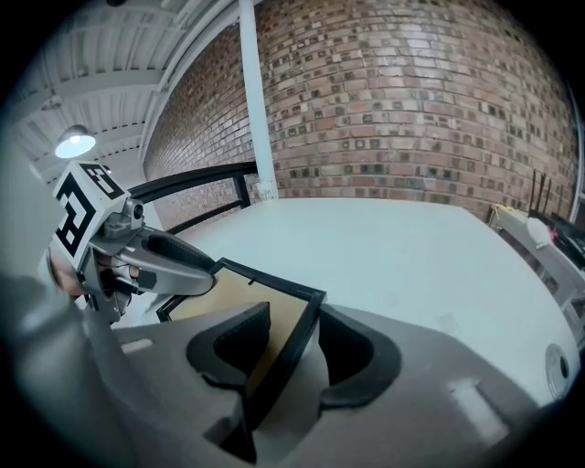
Q: From this vantage point, how far off is the bar @ (290, 343)? In cm, please. Roughly is fine. Leave out the unit.
A: 9
Q: What depth does the camera see the spot at (296, 158) at? In cm, please. Roughly is fine. Leave out the unit.
A: 73
Q: Is the spot at (404, 206) farther from the camera than the spot at (254, 283), or is it the other way around?
A: spot at (404, 206)
Q: Between the bar @ (290, 343) and the spot at (404, 206), what's the distance? In cm, please. Roughly is fine. Leave out the unit.
A: 46
